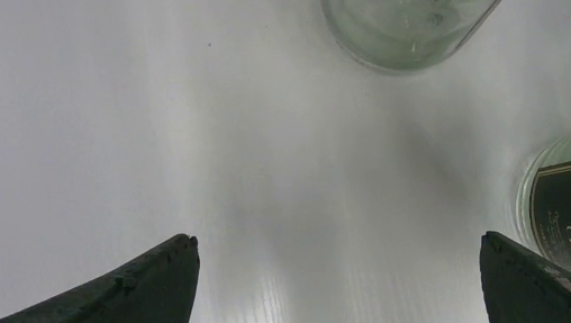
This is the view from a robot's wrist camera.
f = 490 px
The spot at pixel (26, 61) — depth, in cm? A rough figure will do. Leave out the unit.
26
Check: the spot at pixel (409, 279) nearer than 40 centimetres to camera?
yes
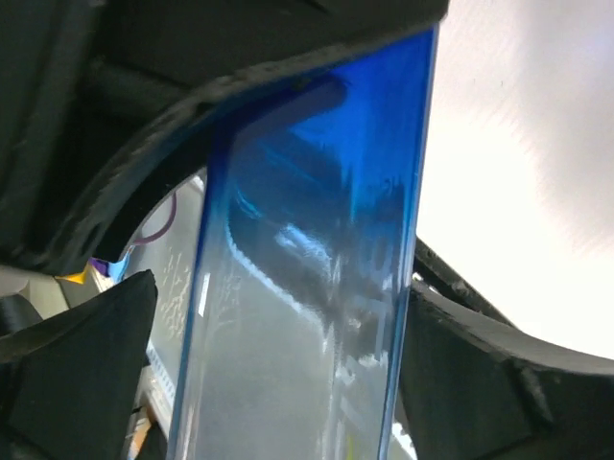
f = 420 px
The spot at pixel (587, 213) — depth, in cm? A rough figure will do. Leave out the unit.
24
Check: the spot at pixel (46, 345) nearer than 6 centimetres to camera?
no
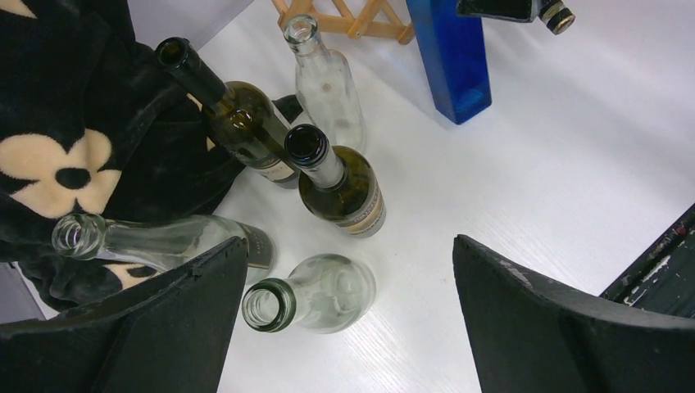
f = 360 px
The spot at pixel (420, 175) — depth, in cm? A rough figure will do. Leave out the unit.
51
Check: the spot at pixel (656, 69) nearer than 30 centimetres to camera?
no
